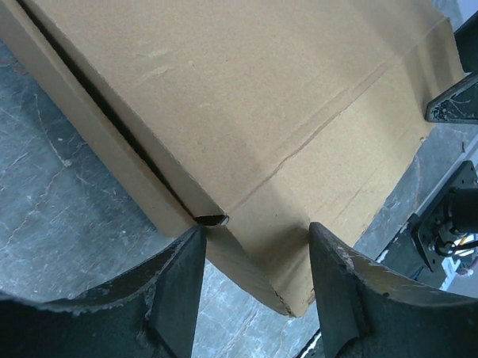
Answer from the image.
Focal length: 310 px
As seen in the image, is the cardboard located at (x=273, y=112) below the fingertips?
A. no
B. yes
A. no
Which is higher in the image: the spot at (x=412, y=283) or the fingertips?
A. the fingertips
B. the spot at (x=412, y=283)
A. the fingertips
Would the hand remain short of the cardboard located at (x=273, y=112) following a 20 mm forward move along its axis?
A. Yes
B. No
A. Yes
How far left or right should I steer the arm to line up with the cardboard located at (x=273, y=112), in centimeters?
right by 1.0 cm
